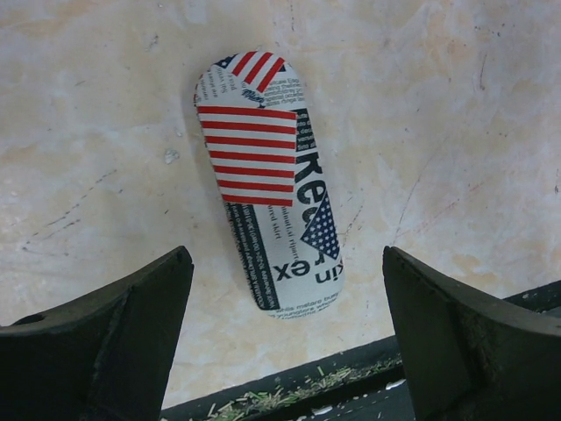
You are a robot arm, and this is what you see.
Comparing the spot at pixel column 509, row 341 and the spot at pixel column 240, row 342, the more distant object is the spot at pixel column 240, row 342.
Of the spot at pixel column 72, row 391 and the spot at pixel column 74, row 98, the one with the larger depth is the spot at pixel column 74, row 98.
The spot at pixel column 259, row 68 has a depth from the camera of 18.2 cm.
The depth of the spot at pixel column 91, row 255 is 20.4 cm.
